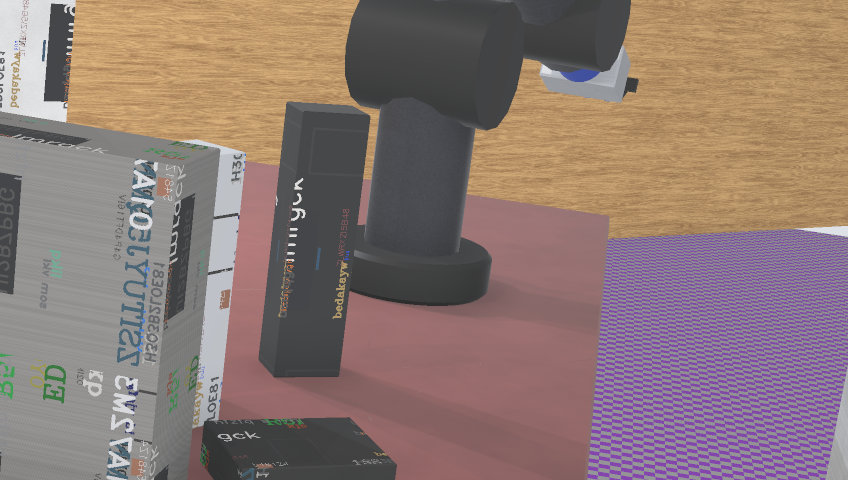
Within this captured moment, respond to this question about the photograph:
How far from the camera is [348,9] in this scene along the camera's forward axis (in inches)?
160.97

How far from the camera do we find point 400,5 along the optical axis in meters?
1.317

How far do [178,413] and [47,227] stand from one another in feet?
0.409

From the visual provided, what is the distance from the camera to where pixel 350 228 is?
1.099 metres

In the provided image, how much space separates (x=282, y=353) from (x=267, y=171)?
70.2cm

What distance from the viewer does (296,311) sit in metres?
1.099

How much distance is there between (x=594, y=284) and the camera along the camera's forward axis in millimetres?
1476

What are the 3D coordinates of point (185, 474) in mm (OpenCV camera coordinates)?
(-132, 130, 908)

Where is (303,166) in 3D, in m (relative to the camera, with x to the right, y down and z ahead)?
(-0.079, -0.048, 1.074)

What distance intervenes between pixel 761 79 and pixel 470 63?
3.964 metres

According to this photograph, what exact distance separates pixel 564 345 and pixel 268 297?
0.267 metres

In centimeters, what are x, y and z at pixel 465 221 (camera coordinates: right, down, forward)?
(4.2, -1.9, 166.5)

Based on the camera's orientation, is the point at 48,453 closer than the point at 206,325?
Yes

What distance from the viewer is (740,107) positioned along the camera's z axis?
5.072 metres

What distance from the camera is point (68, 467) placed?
85.5cm

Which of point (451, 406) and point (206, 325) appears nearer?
point (206, 325)

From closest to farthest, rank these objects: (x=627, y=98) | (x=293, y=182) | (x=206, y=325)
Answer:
1. (x=206, y=325)
2. (x=293, y=182)
3. (x=627, y=98)

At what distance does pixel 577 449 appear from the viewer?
1.044 metres

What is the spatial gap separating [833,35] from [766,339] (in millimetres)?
1633

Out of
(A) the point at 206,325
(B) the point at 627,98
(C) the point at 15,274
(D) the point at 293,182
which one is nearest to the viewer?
(C) the point at 15,274

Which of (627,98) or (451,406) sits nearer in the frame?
(451,406)

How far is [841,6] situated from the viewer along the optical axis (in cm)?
524.1

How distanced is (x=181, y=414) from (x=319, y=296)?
0.235 meters
